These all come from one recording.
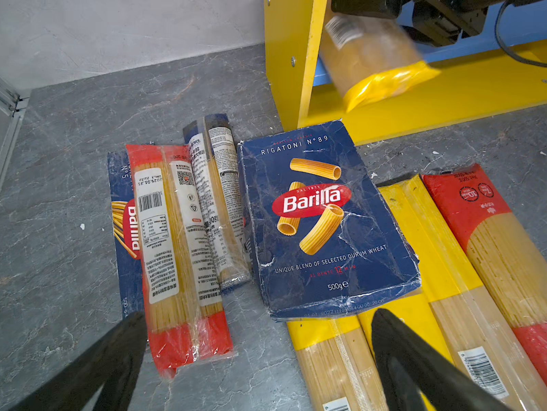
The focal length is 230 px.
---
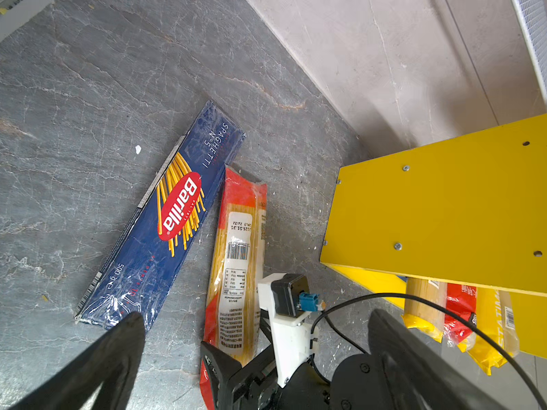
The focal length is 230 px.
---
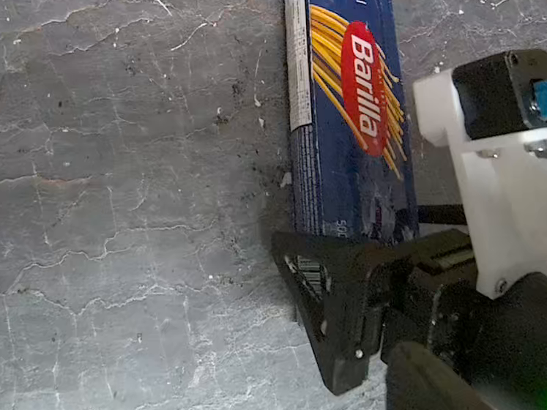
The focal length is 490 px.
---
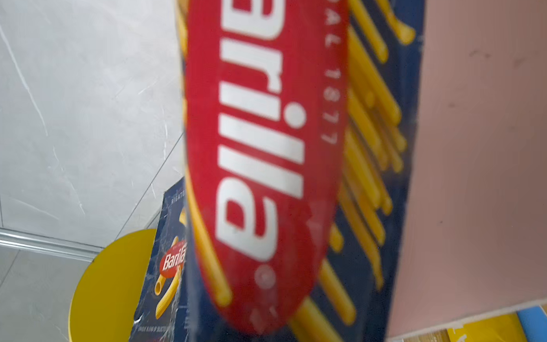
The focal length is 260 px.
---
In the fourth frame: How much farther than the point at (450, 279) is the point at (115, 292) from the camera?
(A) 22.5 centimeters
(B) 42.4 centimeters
(A) 22.5 centimeters
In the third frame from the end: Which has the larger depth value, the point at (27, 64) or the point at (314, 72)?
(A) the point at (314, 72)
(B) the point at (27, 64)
(A) the point at (314, 72)
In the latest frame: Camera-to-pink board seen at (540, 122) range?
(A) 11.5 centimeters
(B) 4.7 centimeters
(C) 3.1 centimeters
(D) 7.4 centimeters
(A) 11.5 centimeters
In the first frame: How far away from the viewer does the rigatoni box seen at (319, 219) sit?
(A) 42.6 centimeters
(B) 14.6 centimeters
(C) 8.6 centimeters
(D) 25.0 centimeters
(D) 25.0 centimeters
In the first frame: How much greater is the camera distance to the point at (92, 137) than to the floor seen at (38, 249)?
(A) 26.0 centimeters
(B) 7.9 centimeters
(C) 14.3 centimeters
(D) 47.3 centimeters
(B) 7.9 centimeters
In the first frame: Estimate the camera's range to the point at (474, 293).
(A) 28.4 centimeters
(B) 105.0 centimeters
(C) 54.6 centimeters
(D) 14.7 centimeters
(A) 28.4 centimeters
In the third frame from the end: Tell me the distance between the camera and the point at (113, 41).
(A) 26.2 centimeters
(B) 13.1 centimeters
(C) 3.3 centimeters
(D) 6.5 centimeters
(A) 26.2 centimeters
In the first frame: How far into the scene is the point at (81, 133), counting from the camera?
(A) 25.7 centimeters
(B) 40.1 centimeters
(B) 40.1 centimeters
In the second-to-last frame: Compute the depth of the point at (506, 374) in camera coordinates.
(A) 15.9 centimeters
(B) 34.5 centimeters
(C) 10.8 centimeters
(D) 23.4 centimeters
(D) 23.4 centimeters
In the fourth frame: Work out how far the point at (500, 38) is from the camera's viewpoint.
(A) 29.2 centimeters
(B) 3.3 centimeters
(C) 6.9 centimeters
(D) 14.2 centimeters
(D) 14.2 centimeters
